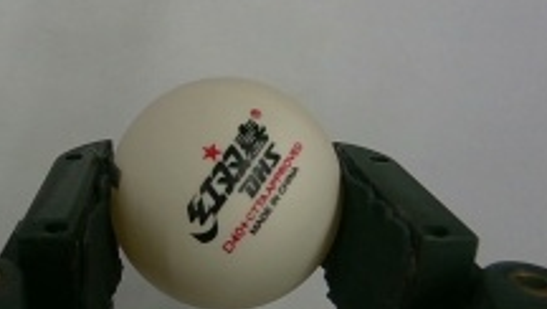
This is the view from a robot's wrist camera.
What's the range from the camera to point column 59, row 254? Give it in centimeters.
It's 6.9 centimeters away.
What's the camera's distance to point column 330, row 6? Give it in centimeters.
It's roughly 19.6 centimeters from the lens.
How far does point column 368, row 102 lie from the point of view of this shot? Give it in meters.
Roughly 0.190 meters.
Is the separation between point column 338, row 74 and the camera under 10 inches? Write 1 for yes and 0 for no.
1
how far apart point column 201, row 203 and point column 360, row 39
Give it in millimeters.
roughly 134 millimeters
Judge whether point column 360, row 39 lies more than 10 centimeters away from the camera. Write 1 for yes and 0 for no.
1
